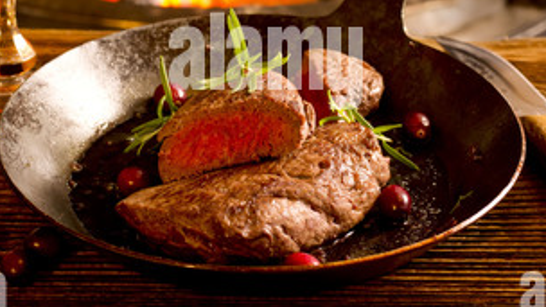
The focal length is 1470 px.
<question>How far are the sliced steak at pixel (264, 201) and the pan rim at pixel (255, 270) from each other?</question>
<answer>The distance is about 5.5 centimeters.</answer>
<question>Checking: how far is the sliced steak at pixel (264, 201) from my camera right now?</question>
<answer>Its depth is about 64.9 centimeters.</answer>
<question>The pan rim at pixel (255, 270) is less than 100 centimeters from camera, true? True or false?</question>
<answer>True</answer>
